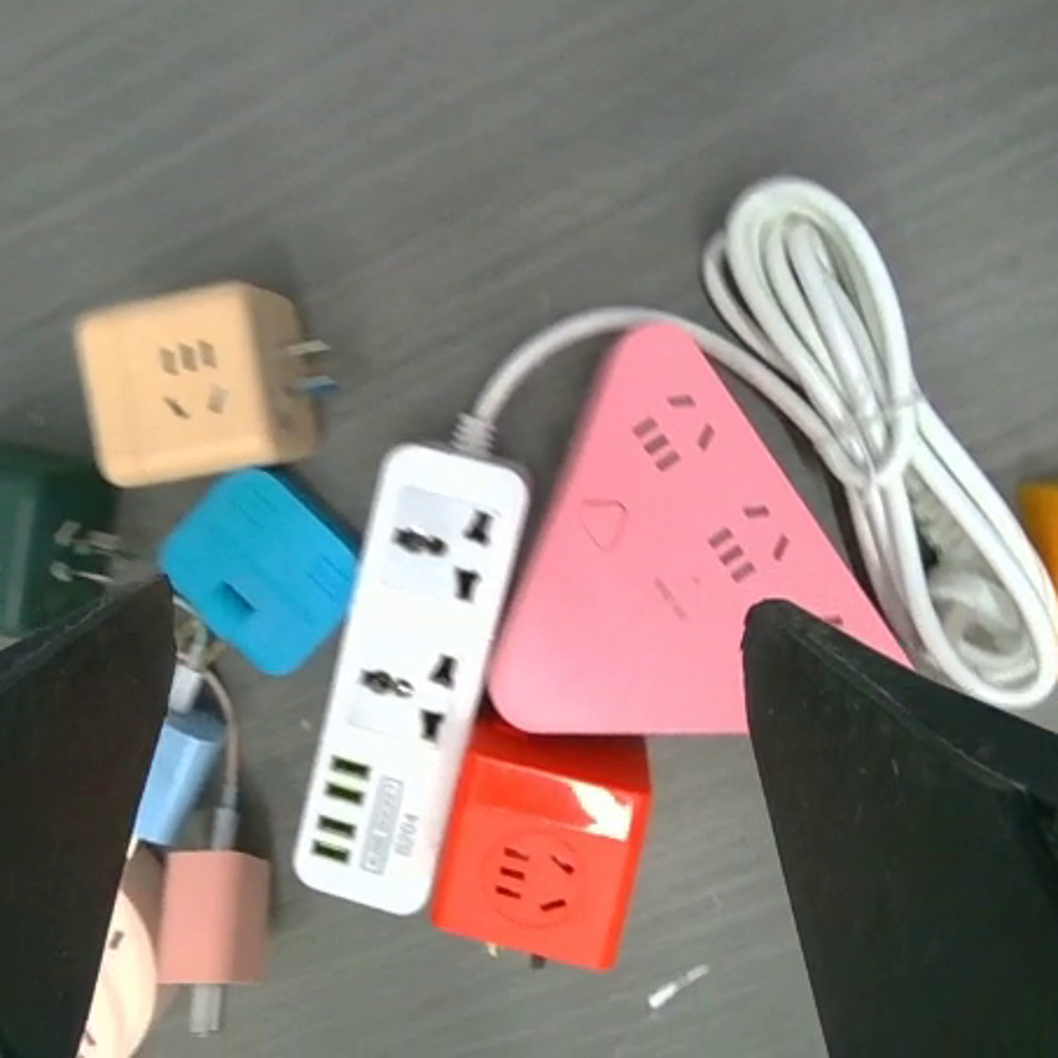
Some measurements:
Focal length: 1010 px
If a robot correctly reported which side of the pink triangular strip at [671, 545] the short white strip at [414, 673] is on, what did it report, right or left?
Left.
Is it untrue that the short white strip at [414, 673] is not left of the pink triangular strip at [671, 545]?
Yes.
